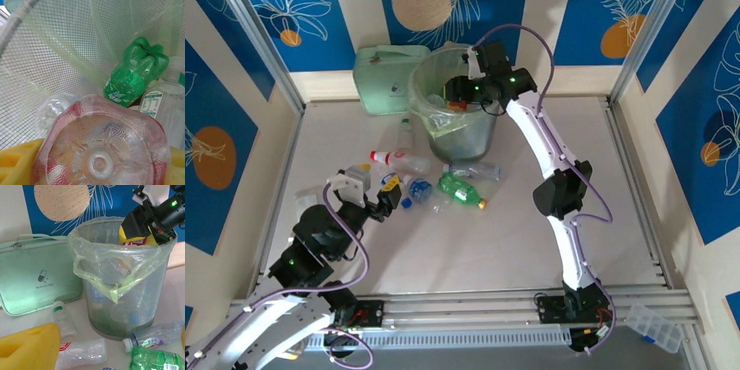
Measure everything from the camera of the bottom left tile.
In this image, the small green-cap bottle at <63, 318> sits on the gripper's left.
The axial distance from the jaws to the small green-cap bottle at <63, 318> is 30cm.
